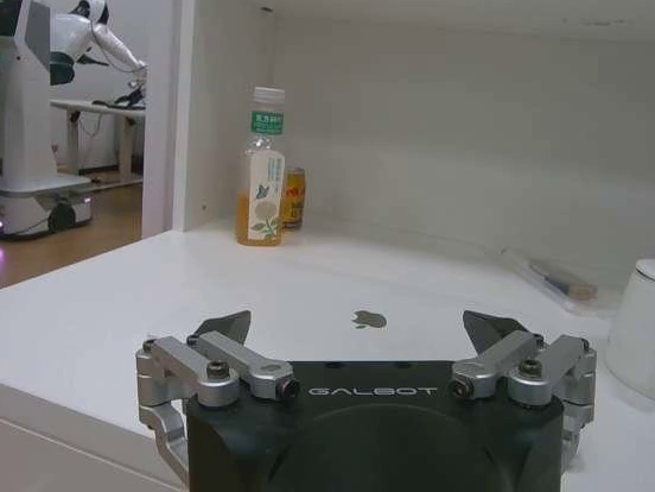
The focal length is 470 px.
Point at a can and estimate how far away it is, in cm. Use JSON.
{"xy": [297, 176], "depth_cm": 68.7}
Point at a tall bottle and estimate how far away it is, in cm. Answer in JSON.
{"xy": [262, 177], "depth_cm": 59.3}
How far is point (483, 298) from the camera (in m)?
0.53
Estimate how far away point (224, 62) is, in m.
0.66
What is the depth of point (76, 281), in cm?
45.0
